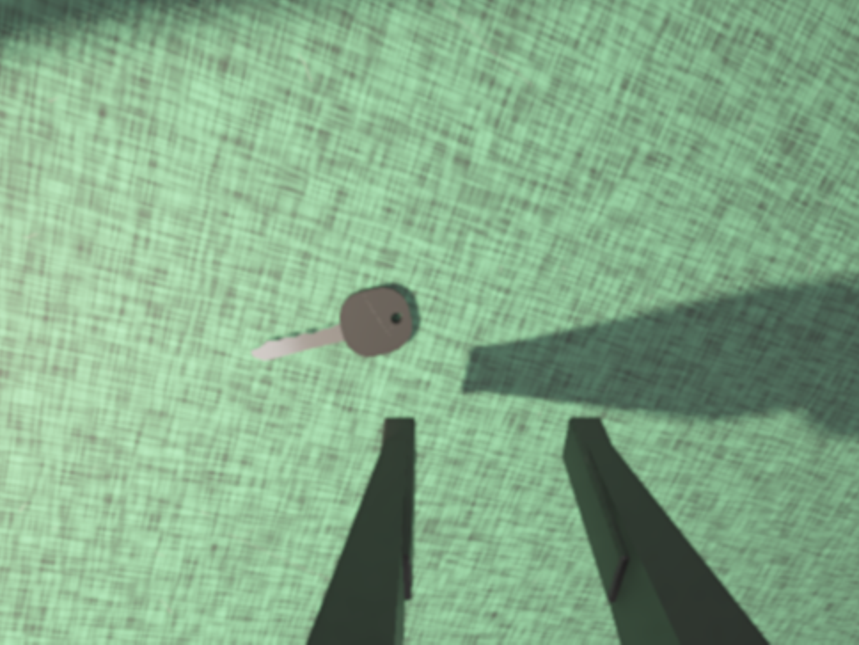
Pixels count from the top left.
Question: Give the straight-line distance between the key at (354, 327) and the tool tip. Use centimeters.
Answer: 5.3

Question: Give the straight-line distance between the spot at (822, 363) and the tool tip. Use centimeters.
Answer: 15.3

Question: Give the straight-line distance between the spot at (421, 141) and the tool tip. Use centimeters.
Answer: 8.8

